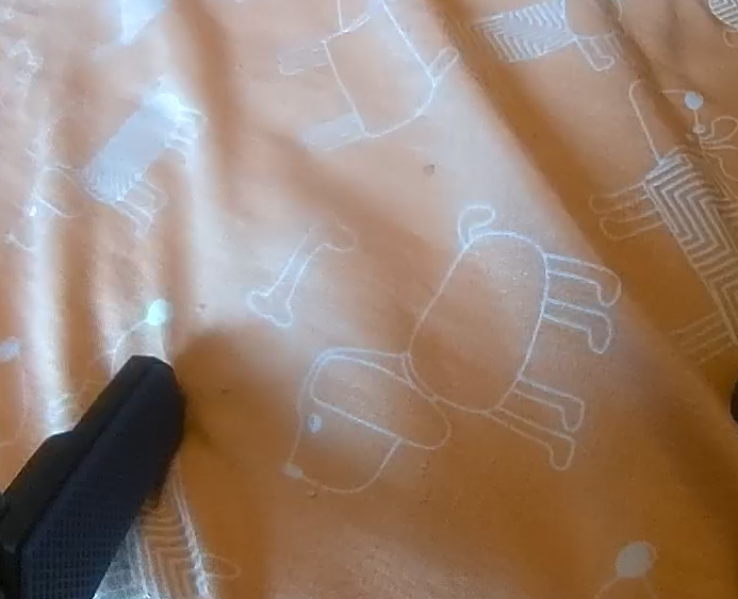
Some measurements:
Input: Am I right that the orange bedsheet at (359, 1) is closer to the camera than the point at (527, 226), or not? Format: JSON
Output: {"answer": false}
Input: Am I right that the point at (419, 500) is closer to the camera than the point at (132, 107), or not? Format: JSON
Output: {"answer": true}
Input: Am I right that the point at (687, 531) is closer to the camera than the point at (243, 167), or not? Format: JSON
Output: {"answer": true}
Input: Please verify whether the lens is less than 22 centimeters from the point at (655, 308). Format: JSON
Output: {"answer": true}
